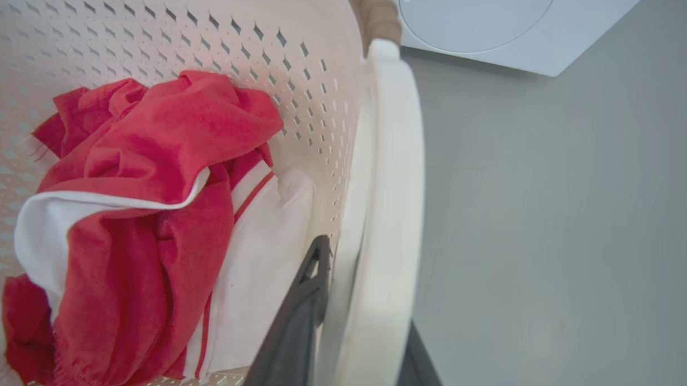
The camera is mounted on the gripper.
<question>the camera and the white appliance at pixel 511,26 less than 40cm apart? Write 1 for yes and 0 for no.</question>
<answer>1</answer>
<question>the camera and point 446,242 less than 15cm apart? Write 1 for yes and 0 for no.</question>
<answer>0</answer>
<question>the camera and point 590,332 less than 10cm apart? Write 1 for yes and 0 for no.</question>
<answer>0</answer>
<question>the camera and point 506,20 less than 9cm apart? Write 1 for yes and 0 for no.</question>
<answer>0</answer>
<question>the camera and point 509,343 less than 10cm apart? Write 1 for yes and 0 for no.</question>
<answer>0</answer>
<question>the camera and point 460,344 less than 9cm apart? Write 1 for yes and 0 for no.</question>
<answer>0</answer>
